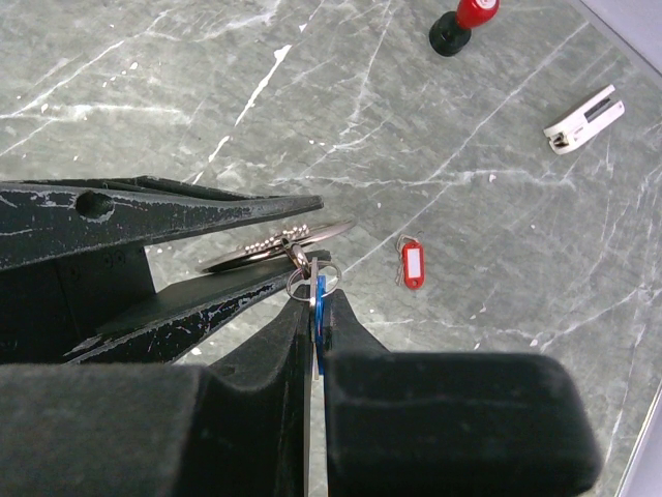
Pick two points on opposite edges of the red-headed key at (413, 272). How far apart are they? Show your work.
Physical span ≈ 5.0 cm
Endpoints: (412, 241), (414, 289)
Span in the image = √((414 − 412)² + (289 − 241)²) = 48 px
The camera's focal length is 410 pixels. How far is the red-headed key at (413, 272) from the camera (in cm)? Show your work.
Distance from the camera = focal length × physical span / span in the image = 410 × 5.0 / 48 = 42.7 cm
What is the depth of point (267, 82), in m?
0.396
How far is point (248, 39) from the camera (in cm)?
39.3
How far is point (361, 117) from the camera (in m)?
0.420
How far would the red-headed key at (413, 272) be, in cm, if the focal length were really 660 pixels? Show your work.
Distance from the camera = focal length × physical span / span in the image = 660 × 5.0 / 48 = 68.8 cm
